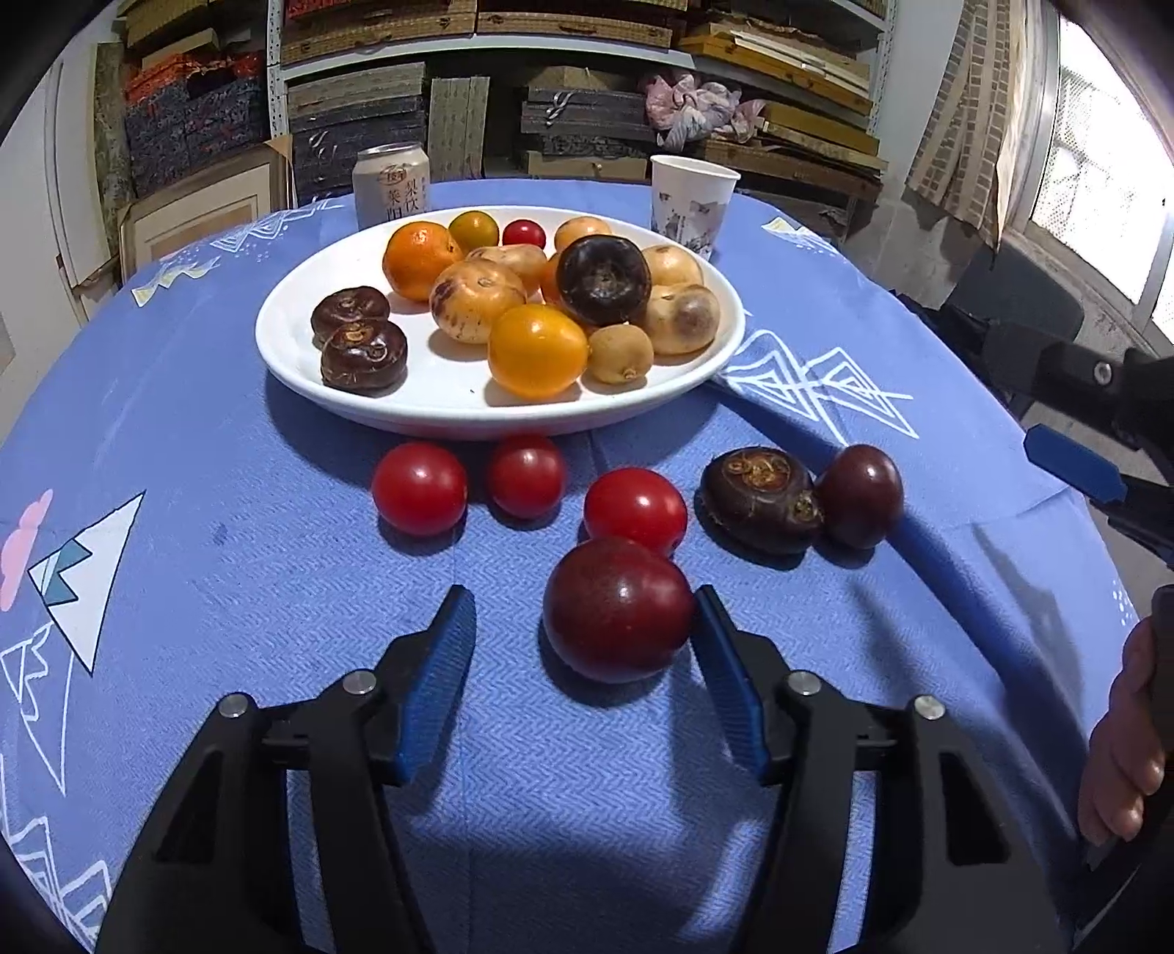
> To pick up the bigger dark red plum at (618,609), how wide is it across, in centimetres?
around 3.6cm
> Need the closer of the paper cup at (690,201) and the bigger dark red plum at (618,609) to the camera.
the bigger dark red plum
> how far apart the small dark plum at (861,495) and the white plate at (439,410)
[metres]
around 0.144m
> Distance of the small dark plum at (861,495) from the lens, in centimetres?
around 13.8cm
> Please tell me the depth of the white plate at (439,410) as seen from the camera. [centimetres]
around 13.0cm
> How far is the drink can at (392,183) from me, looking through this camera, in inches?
around 10.6in
